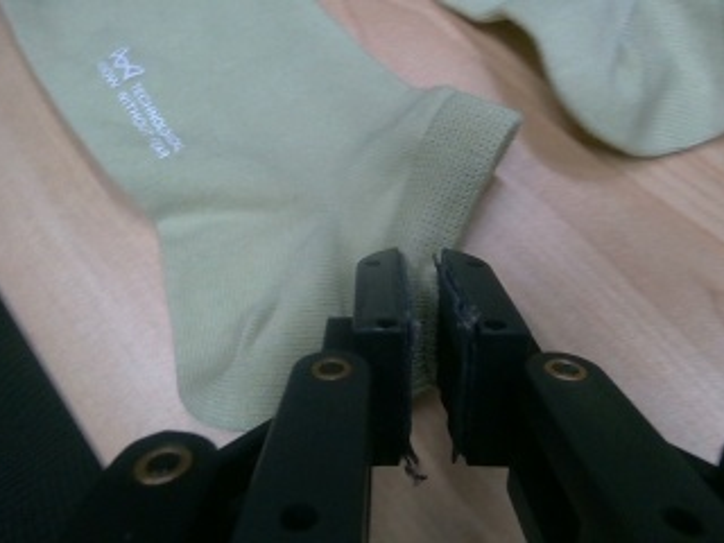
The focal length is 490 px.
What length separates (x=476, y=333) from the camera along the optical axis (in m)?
0.073

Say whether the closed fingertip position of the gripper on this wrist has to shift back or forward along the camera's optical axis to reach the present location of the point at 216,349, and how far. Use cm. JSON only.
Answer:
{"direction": "back", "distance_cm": 1.9}

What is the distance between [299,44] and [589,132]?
79 mm

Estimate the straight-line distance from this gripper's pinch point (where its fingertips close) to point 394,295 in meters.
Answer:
0.031

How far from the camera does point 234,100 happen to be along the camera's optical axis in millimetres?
122

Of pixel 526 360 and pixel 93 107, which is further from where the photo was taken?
pixel 93 107

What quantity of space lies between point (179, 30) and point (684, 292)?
0.483 ft

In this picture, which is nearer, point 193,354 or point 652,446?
point 652,446

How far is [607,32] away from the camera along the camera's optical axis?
0.132 metres

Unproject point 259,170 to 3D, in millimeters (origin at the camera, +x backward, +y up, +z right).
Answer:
(-110, 22, -23)

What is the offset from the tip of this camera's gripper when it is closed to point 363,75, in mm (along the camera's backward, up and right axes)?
(-8, 55, -10)

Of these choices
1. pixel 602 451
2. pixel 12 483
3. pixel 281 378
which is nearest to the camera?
pixel 602 451

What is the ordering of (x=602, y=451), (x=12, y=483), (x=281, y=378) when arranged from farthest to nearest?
(x=12, y=483) → (x=281, y=378) → (x=602, y=451)

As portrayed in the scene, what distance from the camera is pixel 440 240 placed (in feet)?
0.308

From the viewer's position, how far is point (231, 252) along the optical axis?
101 millimetres

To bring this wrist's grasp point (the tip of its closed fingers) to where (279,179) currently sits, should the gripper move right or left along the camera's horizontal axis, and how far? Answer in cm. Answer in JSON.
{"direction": "left", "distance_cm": 2.9}

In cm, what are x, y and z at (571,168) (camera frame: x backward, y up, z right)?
(-12.3, 2.6, 5.3)

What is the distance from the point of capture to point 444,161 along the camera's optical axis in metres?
0.098

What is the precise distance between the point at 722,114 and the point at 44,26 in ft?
0.637

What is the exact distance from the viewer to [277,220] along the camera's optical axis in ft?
0.338

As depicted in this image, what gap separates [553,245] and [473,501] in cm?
6.0

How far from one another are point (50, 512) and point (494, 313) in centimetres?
9.5

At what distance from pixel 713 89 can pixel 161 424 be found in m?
0.156

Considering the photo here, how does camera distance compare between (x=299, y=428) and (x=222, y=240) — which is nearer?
(x=299, y=428)

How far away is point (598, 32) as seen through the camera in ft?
0.433

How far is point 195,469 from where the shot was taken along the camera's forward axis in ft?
0.189

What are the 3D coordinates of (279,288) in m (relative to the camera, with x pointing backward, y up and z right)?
(-0.096, -0.003, -0.016)
